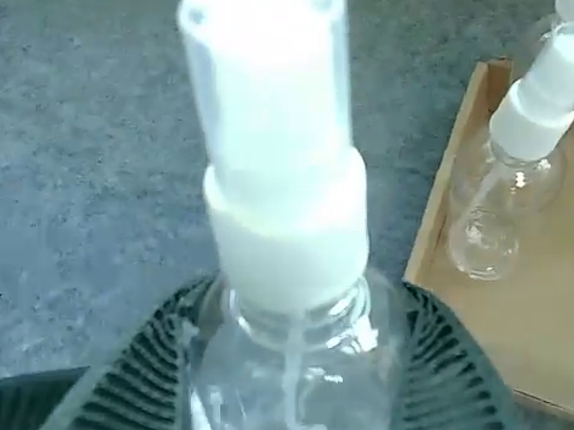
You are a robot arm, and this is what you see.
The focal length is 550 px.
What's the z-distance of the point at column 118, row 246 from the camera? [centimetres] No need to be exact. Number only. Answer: 33
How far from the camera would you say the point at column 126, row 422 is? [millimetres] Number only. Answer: 84
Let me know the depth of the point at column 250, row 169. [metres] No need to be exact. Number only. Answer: 0.08
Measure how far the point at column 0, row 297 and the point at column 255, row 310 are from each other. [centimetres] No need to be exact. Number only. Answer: 28
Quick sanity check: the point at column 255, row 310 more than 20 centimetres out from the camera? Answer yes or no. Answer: no
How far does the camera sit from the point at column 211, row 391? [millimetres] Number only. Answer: 100
